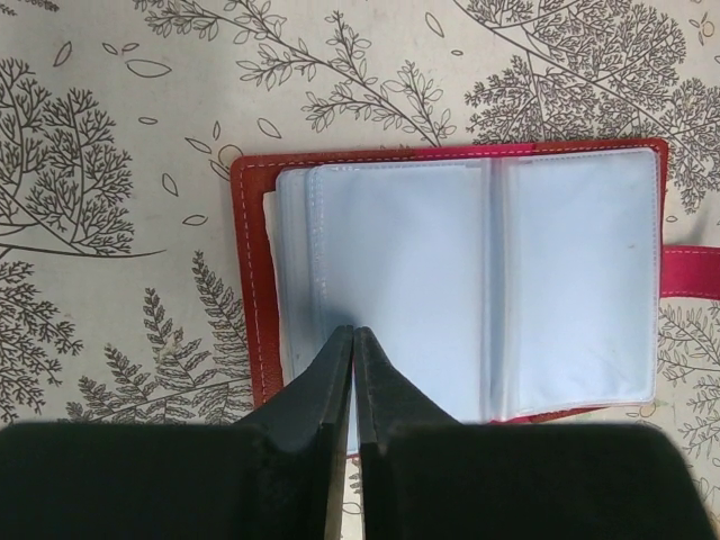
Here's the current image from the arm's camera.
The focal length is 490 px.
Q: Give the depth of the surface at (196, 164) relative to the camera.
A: The camera is separated from the surface at (196, 164) by 5.6 inches.
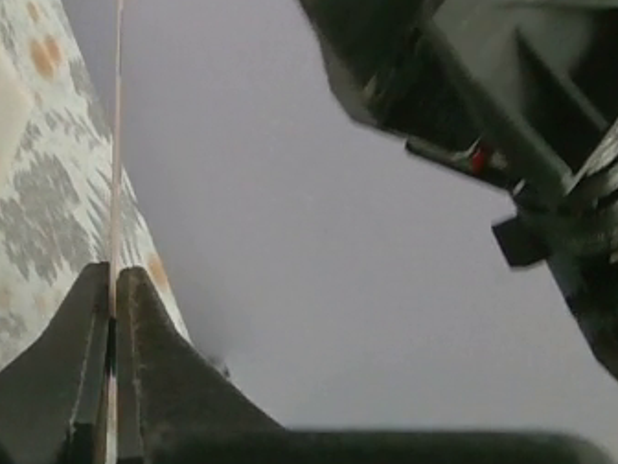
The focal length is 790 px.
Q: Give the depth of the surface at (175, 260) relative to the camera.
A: The camera is separated from the surface at (175, 260) by 33.6 inches.
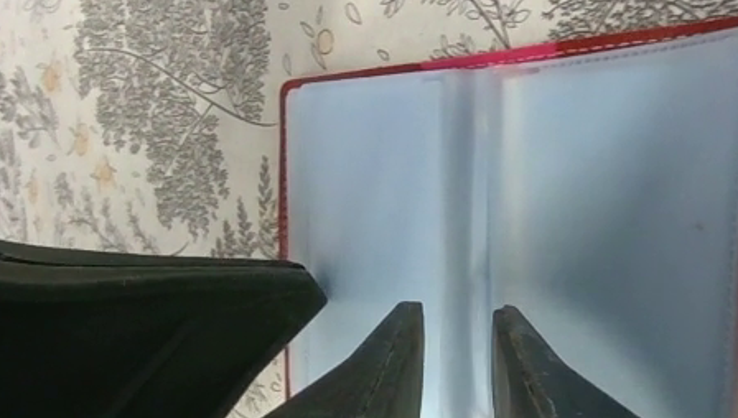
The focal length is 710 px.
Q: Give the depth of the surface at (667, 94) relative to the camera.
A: The camera is separated from the surface at (667, 94) by 5.0 inches.
